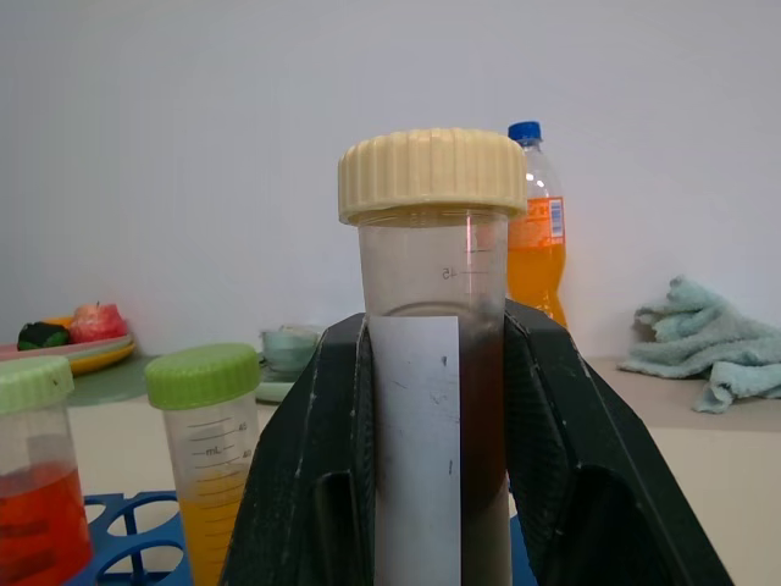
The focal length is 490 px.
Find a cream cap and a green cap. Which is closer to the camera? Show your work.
Cream cap: at (437, 165), depth ≈ 7.0 cm
Green cap: at (204, 375), depth ≈ 14.2 cm
Compare the depths: 7.0 < 14.2
Closer: cream cap
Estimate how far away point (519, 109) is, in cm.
52.5
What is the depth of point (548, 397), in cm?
6.5
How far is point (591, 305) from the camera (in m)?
0.522
